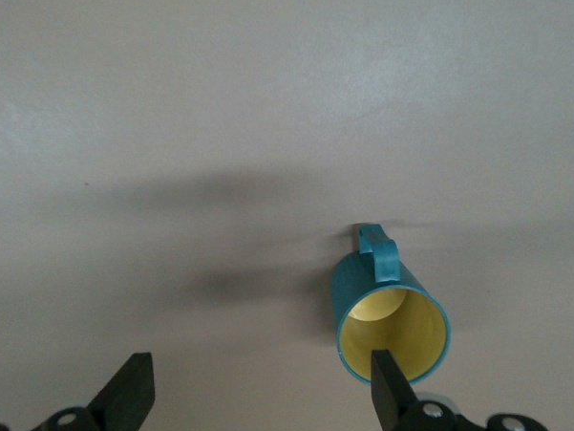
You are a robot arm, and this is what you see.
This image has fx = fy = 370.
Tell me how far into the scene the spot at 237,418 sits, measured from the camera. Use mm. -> ~387 millimetres
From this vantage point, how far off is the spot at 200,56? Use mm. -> ~309 millimetres
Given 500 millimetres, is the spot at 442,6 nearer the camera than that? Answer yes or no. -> yes
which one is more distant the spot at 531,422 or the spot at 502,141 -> the spot at 502,141
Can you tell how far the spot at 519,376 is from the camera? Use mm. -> ~360 millimetres
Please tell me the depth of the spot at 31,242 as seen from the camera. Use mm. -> ~353 millimetres
